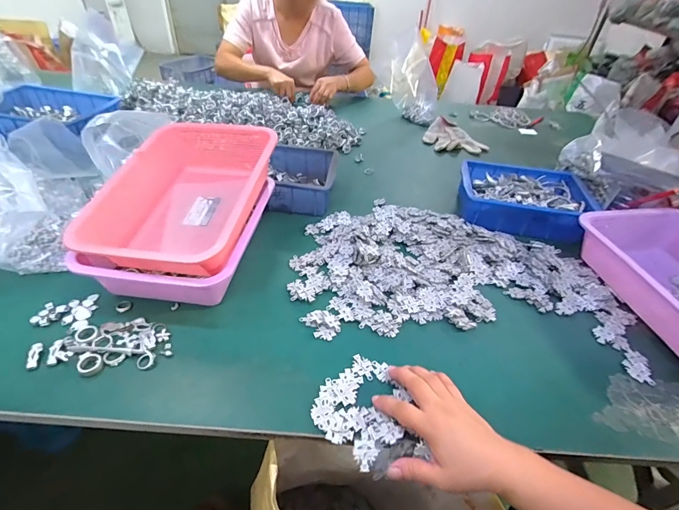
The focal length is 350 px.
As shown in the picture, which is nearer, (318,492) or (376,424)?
(376,424)

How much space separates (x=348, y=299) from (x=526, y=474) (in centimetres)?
29.5

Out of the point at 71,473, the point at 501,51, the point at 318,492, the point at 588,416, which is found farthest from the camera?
the point at 501,51

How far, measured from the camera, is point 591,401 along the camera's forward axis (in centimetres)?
44.3

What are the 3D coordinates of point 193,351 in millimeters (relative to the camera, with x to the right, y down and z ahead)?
(-191, 127, 460)

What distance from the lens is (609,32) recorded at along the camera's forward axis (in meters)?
2.07

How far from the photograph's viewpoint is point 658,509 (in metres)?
0.92

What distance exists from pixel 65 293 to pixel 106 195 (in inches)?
6.06

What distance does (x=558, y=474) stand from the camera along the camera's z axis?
1.081 feet

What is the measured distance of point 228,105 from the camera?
941 millimetres

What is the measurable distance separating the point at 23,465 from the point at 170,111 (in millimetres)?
994

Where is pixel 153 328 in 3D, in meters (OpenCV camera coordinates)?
(-0.251, 0.099, 0.472)

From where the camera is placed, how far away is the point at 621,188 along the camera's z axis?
0.68 meters

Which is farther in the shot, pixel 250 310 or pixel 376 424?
pixel 250 310

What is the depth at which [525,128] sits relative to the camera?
1.10 meters

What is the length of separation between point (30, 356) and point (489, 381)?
22.73 inches

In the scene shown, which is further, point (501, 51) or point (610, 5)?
point (501, 51)

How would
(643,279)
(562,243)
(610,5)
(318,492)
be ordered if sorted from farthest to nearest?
(610,5) > (318,492) > (562,243) > (643,279)

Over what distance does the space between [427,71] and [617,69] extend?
1761 millimetres

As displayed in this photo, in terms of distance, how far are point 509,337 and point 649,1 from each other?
2.15 metres

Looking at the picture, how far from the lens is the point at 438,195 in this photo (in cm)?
80.7

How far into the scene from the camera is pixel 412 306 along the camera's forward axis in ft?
1.73

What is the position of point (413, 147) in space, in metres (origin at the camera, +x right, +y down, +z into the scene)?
(0.206, -0.301, 0.981)
